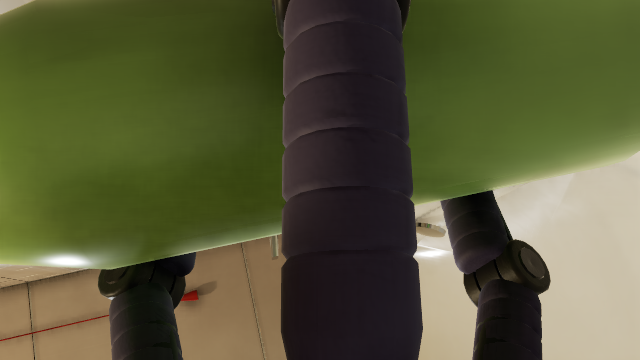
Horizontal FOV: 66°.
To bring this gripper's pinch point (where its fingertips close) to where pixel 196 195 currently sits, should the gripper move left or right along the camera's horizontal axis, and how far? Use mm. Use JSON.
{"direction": "left", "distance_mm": 21}

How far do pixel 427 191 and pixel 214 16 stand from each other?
5.1 centimetres

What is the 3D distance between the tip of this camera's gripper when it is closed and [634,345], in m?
0.309

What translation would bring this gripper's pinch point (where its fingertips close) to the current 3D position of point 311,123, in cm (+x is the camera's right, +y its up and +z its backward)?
(-0.2, -1.8, 8.0)

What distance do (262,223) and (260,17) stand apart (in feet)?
0.119

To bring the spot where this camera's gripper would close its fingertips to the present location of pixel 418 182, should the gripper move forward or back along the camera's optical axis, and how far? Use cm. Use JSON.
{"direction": "back", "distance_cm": 3.4}

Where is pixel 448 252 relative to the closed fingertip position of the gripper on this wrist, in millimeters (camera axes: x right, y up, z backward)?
(154, -111, -468)

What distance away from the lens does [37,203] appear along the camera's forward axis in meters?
0.077

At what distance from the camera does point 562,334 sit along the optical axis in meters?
0.415

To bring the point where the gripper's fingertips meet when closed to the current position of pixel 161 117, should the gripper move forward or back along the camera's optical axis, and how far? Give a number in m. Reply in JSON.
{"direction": "back", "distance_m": 0.052}

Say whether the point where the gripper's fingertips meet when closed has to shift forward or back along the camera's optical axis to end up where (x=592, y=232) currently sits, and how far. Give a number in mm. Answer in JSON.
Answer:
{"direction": "forward", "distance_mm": 221}

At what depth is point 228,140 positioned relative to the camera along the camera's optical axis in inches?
3.15

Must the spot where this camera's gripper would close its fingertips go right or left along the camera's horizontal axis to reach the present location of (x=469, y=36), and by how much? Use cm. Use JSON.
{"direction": "right", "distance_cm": 2.5}

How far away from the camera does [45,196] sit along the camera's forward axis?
0.252ft

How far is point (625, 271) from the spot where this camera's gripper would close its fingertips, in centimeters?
28.6

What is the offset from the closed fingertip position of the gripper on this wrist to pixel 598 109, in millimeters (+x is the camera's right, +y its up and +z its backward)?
(52, -11, 34)

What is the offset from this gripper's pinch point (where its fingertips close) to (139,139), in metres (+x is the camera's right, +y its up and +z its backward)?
(-0.029, -0.018, 0.052)

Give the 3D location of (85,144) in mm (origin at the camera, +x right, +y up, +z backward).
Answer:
(-36, 5, -75)

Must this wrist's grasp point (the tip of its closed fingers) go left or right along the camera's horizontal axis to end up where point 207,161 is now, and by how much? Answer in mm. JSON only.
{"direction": "left", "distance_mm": 19}

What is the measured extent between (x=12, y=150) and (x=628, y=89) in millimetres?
107
